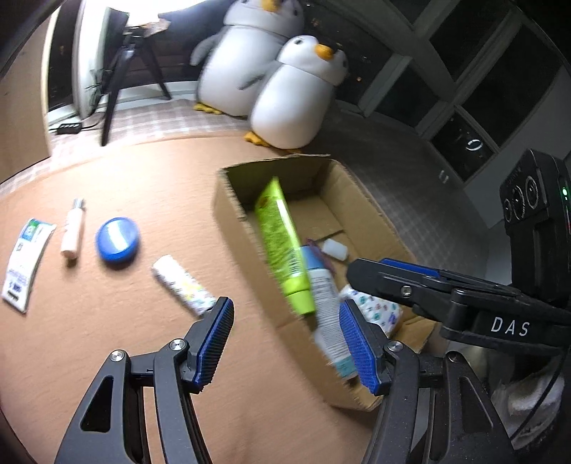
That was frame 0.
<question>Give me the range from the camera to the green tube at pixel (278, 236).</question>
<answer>Around 23.1 centimetres</answer>
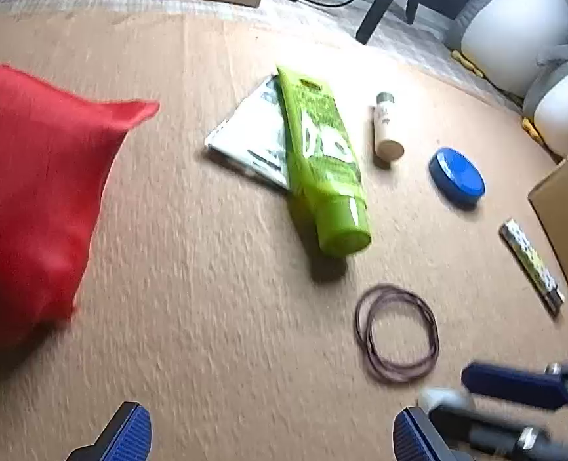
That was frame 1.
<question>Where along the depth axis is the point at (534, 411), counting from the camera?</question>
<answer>Around 21.8 centimetres</answer>
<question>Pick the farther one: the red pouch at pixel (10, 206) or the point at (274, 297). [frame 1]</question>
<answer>The point at (274, 297)</answer>
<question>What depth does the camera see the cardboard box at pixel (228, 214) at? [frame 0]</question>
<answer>Around 21.2 centimetres</answer>
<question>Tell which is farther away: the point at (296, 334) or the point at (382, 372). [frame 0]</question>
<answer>The point at (296, 334)</answer>
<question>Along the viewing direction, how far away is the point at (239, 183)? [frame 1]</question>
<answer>Around 23.4 centimetres</answer>
